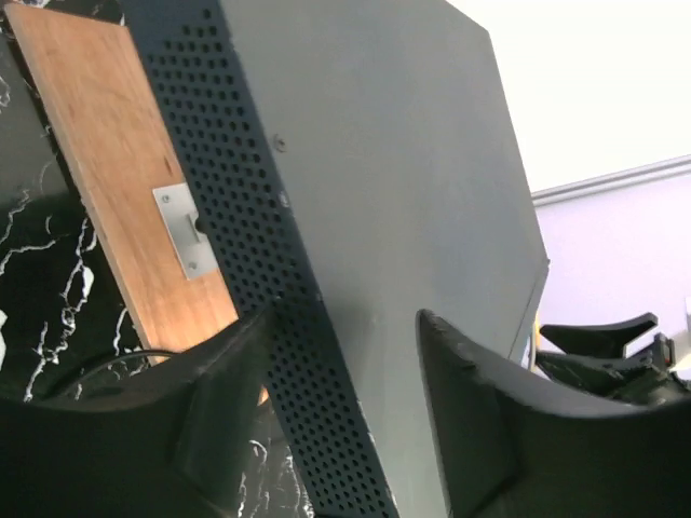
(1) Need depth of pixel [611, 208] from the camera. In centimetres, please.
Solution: 90.0 centimetres
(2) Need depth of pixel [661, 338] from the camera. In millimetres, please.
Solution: 456 millimetres
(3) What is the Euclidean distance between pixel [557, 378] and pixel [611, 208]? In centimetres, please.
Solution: 60.6 centimetres
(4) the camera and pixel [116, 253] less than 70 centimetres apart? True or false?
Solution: True
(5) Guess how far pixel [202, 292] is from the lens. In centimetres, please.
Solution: 45.5 centimetres
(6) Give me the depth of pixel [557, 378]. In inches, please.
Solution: 18.2 inches
